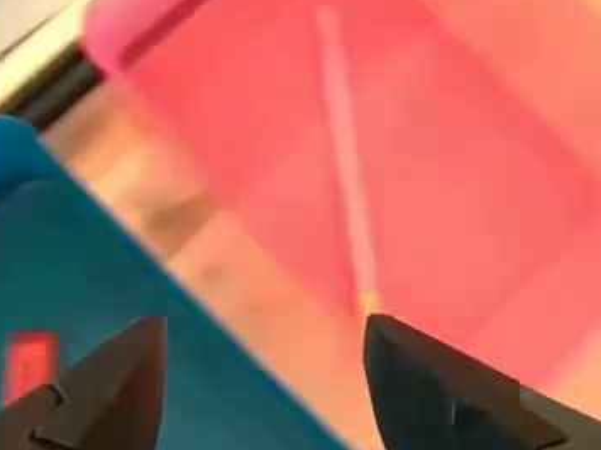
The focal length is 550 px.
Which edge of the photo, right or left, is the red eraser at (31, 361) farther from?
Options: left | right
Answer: right
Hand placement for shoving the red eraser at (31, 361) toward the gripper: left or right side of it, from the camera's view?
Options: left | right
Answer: left
